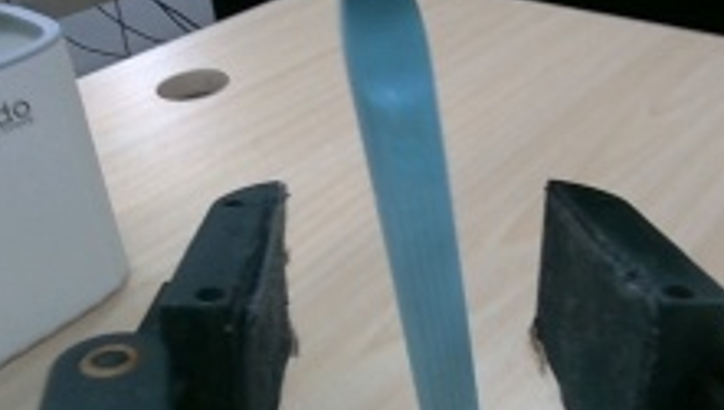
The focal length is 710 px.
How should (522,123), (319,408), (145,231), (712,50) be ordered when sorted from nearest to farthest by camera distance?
1. (319,408)
2. (145,231)
3. (522,123)
4. (712,50)

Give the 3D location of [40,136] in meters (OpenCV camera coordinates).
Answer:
(-0.110, -0.024, 0.242)

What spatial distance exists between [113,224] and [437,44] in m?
0.289

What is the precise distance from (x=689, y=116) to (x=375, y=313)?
22.4cm

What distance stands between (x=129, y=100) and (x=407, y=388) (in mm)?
308

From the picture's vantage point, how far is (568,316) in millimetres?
92

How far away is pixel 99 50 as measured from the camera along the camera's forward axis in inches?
67.34

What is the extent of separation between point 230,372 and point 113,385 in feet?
0.039

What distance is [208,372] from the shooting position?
0.237 ft

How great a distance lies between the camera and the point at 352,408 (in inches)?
9.47

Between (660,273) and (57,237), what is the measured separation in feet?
0.778

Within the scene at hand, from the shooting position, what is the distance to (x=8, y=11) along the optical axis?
10.51 inches

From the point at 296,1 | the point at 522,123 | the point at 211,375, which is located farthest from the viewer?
the point at 296,1

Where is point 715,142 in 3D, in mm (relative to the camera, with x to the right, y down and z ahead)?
(182, -32, 364)

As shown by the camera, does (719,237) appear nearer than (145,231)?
Yes

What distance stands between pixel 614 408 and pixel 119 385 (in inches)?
2.05

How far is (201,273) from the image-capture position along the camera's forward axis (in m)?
0.077

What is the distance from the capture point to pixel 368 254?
30.9 centimetres

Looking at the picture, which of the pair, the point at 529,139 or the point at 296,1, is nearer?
the point at 529,139

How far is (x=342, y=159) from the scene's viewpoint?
0.379 metres

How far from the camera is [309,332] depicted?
0.272 m

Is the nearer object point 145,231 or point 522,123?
point 145,231

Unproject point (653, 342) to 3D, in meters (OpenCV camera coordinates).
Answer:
(0.028, 0.013, 0.070)
